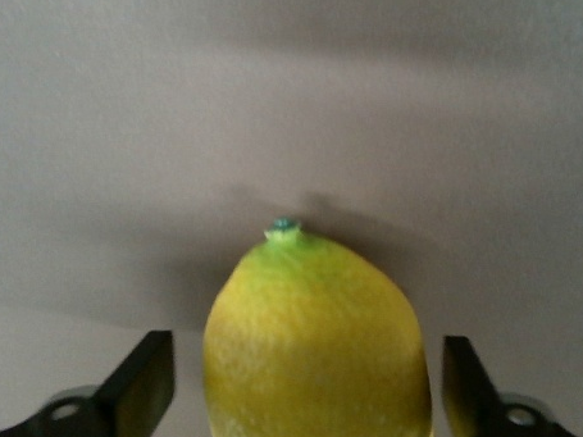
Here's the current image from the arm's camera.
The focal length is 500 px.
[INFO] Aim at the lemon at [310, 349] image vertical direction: up
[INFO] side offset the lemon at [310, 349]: 0.4 cm to the right
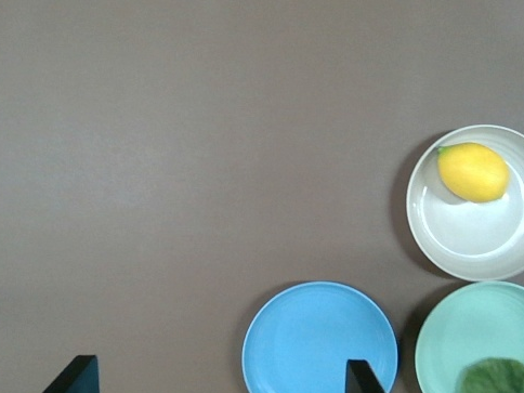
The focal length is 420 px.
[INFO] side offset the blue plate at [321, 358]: 10.4 cm to the right
